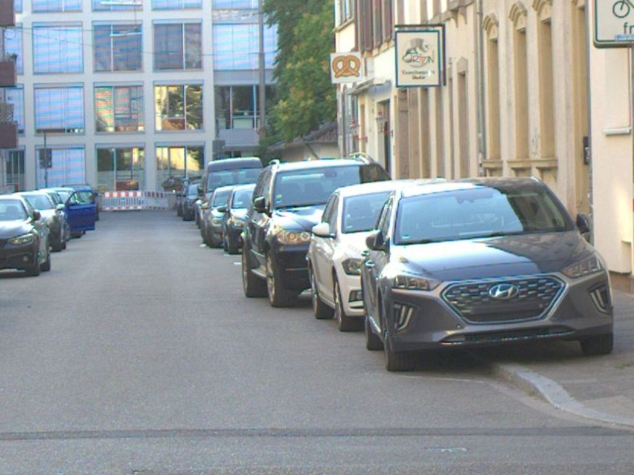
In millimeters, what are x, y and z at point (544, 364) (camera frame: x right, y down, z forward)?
(1752, 977, 20529)

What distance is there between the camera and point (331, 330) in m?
26.7

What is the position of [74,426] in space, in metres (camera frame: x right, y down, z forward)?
(-1.48, 1.15, 16.14)

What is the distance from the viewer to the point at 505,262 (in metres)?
20.5

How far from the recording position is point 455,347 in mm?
20082

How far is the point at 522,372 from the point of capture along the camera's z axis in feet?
65.9

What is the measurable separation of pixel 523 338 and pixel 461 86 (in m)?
28.8

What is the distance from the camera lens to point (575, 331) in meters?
20.2

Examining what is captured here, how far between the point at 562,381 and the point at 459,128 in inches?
1205

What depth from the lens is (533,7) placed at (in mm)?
38737

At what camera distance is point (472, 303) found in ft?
65.9

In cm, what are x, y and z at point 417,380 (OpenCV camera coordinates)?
(76, 108, 2010)

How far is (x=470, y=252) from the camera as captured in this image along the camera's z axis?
2058 centimetres

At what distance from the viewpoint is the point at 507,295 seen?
20.0 metres
